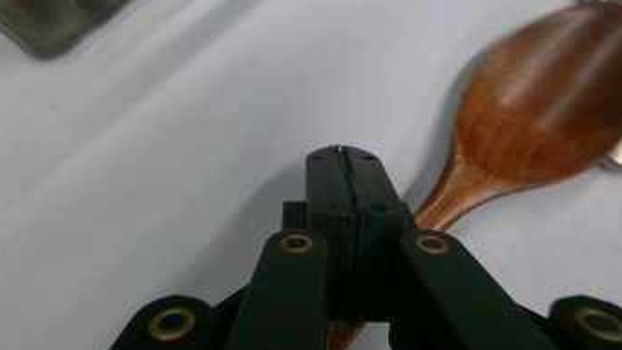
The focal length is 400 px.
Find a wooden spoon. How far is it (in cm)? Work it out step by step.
Location: (555, 93)
Endpoints: (496, 47), (561, 177)
Apparent size = √((561 - 496)² + (177 - 47)²) = 145 px
Actual size ≈ 4.1 cm
Depth = focal length · actual size / apparent size = 400 · 4.1 / 145 = 11.3 cm
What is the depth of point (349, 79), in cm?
12.7
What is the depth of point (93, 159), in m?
0.120
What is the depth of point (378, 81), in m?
0.127
